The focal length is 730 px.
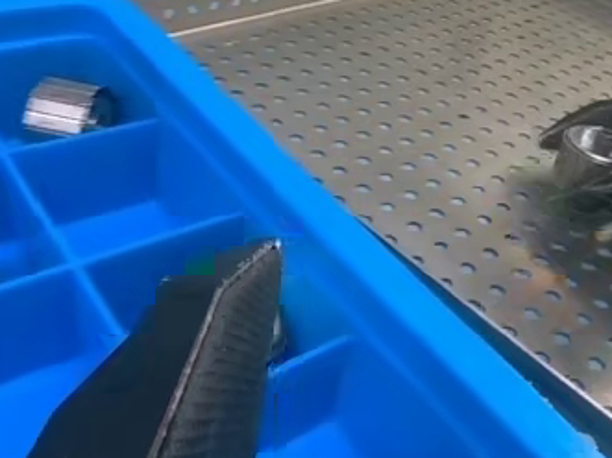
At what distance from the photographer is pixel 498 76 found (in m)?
0.41

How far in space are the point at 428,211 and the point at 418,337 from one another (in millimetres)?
130

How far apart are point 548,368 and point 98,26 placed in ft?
0.67

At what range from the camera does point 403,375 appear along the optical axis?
0.598 feet

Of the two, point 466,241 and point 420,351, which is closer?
point 420,351

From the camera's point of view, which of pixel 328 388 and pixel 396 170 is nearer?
pixel 328 388

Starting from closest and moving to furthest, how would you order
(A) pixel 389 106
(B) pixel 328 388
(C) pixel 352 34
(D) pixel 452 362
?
(D) pixel 452 362, (B) pixel 328 388, (A) pixel 389 106, (C) pixel 352 34

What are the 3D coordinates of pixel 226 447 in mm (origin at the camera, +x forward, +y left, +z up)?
(82, 8, -24)

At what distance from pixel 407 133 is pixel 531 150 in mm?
63

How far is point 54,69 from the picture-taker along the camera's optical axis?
27.7cm

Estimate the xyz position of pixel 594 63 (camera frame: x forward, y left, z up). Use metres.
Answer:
(0.448, -0.188, 0.108)

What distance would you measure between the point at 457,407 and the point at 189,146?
0.411 ft

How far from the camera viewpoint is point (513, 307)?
26.1 centimetres

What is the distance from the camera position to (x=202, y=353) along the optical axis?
7.7 centimetres

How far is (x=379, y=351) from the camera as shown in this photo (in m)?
0.19

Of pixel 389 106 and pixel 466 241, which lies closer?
pixel 466 241

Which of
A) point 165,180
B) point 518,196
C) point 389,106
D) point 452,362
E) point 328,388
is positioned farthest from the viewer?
point 389,106

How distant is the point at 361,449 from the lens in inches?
8.03

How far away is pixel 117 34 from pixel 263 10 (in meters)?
0.17

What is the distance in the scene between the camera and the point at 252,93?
35.4cm

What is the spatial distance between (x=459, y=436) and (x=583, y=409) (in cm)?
7.8

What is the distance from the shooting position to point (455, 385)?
170 millimetres

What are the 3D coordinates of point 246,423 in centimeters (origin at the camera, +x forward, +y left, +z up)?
(9.1, 0.7, -2.4)
